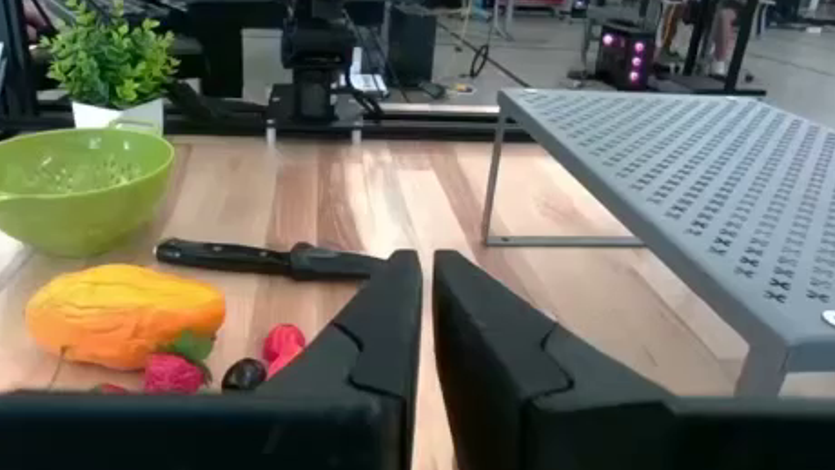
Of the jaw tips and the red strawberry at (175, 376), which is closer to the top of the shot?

The jaw tips

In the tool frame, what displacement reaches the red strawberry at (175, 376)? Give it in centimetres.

11.3 centimetres to the left, 15.1 centimetres down, 15.5 centimetres forward

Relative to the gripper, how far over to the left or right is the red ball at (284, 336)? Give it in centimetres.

6.2 centimetres to the left

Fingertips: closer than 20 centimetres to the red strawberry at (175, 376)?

Nope

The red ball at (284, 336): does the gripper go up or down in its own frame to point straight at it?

Down

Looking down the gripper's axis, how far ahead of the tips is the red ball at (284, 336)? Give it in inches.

7.7 inches

